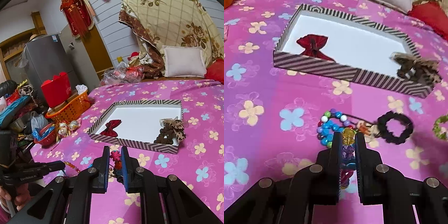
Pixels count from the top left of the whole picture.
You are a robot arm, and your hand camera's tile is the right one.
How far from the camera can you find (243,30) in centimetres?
30.2

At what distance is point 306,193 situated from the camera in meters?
0.065

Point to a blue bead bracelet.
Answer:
(327, 130)

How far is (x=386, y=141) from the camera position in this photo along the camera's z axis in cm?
24.7

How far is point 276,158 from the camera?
0.631 feet

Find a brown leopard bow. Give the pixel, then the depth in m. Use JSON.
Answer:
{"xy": [418, 69], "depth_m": 0.326}

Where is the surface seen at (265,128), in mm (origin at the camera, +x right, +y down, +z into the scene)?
(-97, 24, 209)

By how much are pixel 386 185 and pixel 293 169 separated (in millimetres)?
148

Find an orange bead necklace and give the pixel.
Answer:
(348, 135)

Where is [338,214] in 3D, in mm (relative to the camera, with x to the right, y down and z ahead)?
(1, 126, 172)

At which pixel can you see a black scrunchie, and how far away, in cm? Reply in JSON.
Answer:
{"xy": [395, 130], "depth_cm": 26.3}

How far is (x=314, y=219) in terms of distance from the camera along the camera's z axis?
16.3 centimetres

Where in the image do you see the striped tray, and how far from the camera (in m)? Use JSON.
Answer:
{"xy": [349, 74], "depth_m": 0.280}

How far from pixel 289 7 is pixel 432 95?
47.4cm

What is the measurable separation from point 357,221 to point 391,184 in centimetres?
14.7

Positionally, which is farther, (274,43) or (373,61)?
(373,61)

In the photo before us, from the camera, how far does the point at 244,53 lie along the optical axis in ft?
0.886

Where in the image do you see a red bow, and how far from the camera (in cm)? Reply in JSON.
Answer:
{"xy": [311, 44], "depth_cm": 29.9}

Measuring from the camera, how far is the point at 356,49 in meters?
0.359

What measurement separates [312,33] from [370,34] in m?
0.175

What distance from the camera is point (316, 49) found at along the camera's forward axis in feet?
0.964

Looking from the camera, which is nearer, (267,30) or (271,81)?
(271,81)
